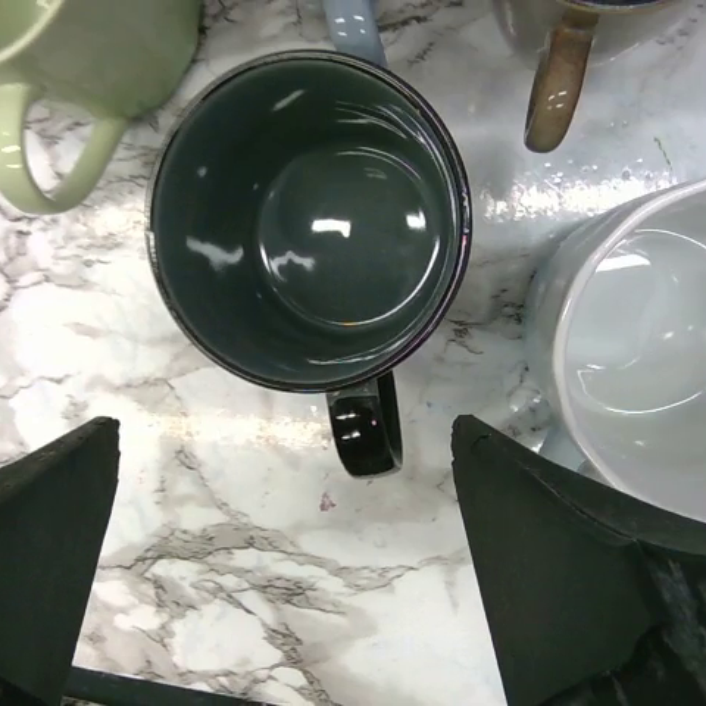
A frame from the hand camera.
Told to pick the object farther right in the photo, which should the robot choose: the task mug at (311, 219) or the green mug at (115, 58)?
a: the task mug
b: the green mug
a
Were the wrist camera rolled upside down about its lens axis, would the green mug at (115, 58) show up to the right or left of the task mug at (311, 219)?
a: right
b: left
a
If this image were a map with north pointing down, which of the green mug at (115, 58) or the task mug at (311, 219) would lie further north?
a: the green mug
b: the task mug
b
